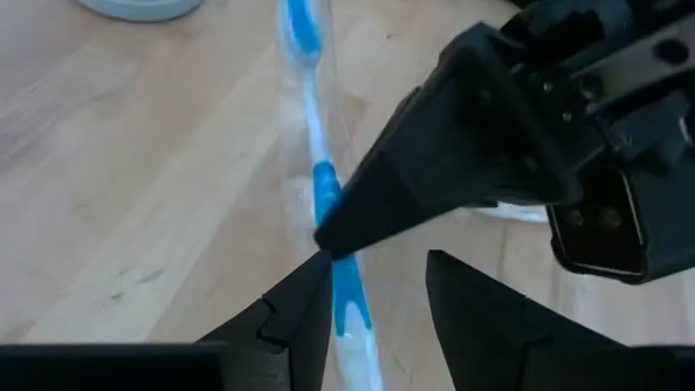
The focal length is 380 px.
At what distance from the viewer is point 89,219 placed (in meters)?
0.202

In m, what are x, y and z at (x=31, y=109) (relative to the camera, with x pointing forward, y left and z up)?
(0.217, 0.185, 0.050)

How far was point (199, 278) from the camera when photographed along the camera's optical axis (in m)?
0.207

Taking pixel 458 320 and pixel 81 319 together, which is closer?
pixel 458 320

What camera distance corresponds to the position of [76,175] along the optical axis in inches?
8.26

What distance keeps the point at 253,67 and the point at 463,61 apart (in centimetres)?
21.5

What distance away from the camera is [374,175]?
4.82 inches

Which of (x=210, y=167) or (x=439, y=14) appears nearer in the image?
(x=210, y=167)

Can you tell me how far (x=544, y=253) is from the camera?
301 mm

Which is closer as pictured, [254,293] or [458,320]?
[458,320]

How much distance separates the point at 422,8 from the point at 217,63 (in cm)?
23.7

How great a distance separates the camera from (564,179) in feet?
0.354

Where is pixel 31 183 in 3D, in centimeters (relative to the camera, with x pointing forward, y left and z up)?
(20.0, 17.0, 0.7)

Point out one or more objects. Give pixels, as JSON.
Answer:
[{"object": "blue toothbrush", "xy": [318, 173]}]

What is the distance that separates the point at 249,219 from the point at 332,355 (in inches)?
3.68

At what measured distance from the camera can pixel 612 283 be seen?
31.1cm

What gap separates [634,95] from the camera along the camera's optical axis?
9.7cm

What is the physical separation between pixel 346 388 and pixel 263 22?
0.919 ft
